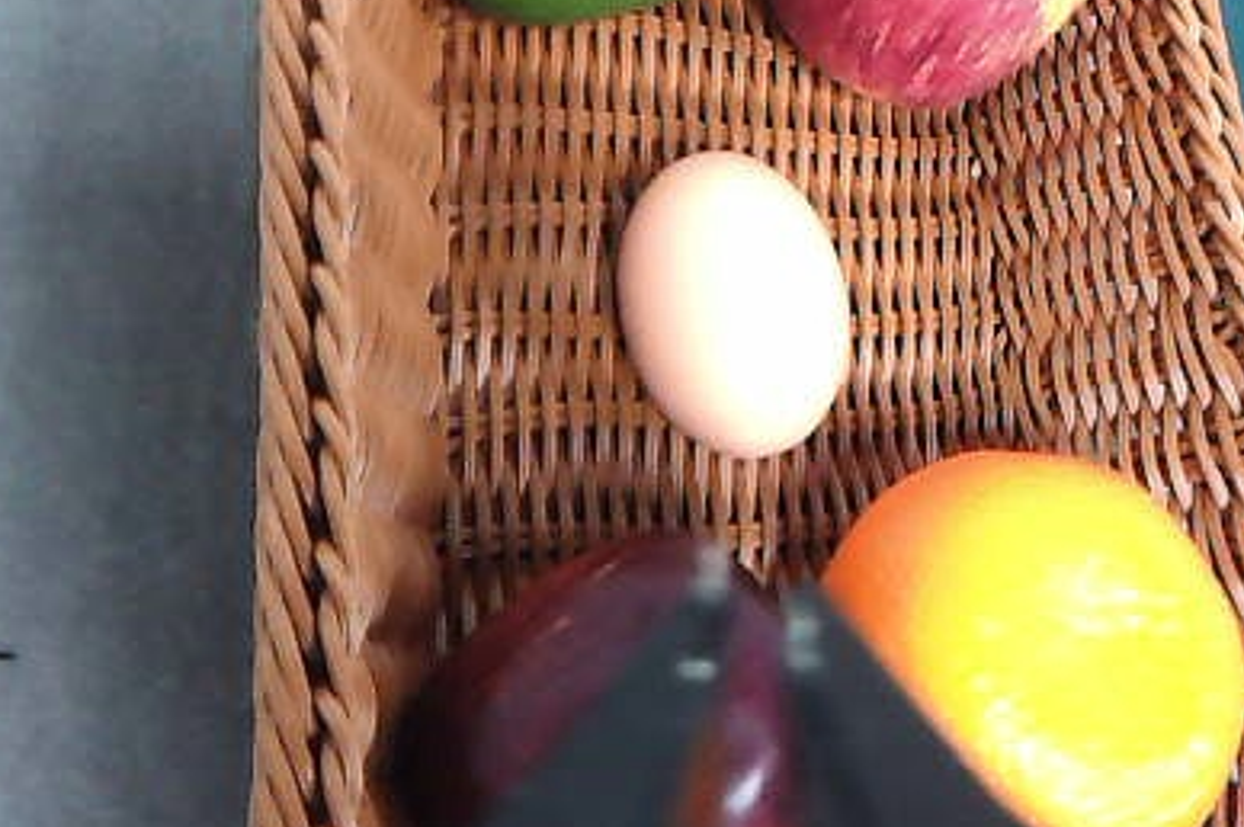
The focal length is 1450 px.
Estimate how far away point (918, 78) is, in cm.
30.8
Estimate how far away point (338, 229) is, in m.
0.228
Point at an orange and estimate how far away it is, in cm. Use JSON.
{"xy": [1059, 572], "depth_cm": 24.7}
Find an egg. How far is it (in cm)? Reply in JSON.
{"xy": [732, 290], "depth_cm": 26.9}
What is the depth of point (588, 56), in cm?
32.0
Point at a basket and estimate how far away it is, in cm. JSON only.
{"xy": [1059, 264], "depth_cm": 32.7}
